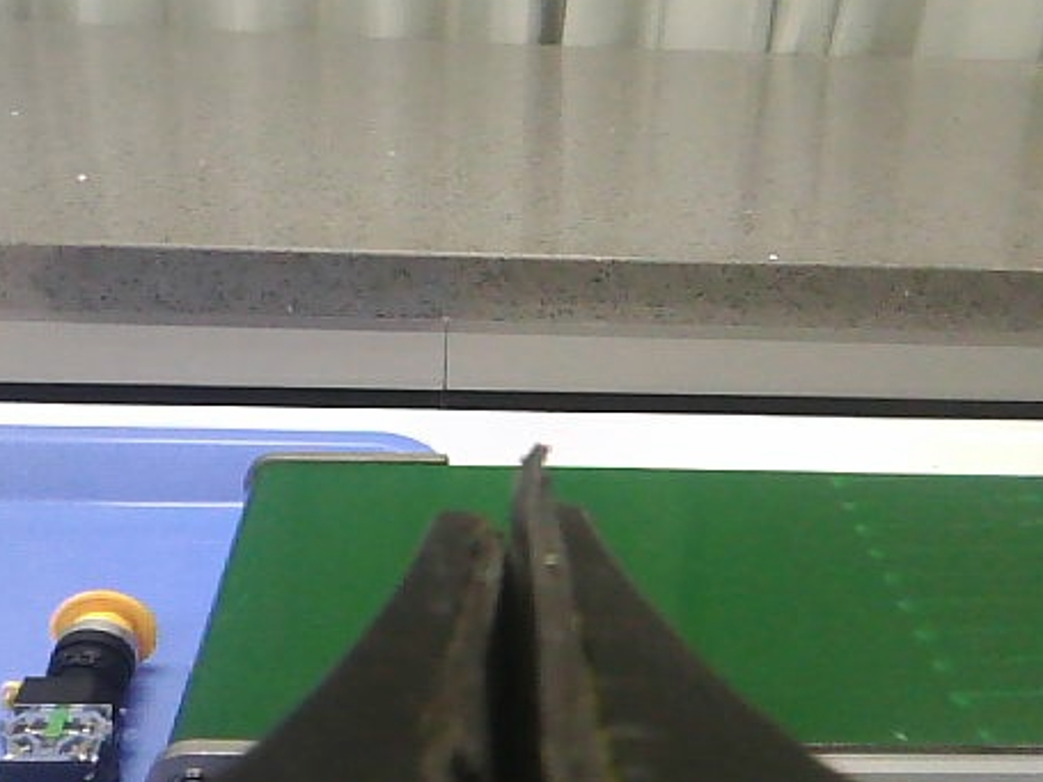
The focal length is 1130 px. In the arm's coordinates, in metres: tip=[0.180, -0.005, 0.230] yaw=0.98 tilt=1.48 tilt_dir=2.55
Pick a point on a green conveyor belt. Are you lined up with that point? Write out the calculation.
Green conveyor belt: pixel (895, 613)
Spot straight below the gripper: below the image
Offset right in the image ≈ 0.141 m
Offset up in the image ≈ 0.206 m
Image right, in the arm's axes = (cos(yaw), sin(yaw)) = (cos(0.98), sin(0.98)) = (0.557, 0.830)
Image up, in the arm's axes = (-sin(yaw), cos(yaw)) = (-0.830, 0.557)
Move = offset right × image right + offset up × image up = 0.141 × (0.557, 0.830) + 0.206 × (-0.830, 0.557) = (-0.092, 0.232) m
Target = tip + move = (0.180, -0.005) + (-0.092, 0.232) = (0.088, 0.227) m
Distance to move = √((-0.092)² + 0.232²) = 0.250 m
Lined up (within 0.02 m)? 0.250 ≥ 0.02, so no
